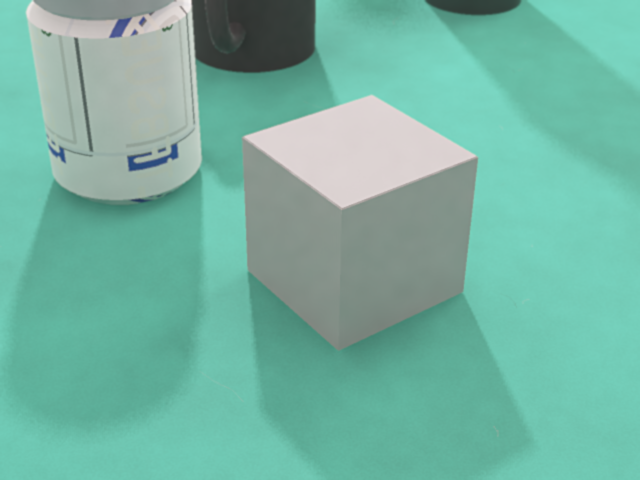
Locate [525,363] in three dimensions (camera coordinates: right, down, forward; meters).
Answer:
(0.068, 0.041, 0.329)

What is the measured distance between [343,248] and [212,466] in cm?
7.6

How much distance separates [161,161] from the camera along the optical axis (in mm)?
397

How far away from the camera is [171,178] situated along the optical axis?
0.40m

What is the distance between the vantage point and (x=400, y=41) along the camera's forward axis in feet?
1.80

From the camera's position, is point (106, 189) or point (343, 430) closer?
point (343, 430)

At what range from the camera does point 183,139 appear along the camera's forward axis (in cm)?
40.1

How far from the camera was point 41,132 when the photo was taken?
0.46m

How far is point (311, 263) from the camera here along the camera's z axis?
1.077ft

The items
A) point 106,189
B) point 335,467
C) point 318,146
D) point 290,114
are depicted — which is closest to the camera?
point 335,467

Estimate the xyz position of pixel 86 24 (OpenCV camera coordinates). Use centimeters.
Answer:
(-8.4, -7.8, 36.2)

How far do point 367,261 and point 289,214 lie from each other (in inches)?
1.22

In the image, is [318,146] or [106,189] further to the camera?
[106,189]

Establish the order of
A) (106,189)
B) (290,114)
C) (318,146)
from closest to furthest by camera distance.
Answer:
(318,146) → (106,189) → (290,114)

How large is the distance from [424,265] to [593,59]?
24.4 cm

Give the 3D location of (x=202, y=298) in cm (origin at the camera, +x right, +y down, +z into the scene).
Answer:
(-4.2, 2.1, 35.7)

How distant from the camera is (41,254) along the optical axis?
1.241 feet

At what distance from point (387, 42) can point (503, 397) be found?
0.922ft

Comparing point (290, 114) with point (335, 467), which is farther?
point (290, 114)

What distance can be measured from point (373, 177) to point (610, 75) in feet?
0.81

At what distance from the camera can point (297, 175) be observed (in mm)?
318

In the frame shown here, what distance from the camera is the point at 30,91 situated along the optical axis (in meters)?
0.49
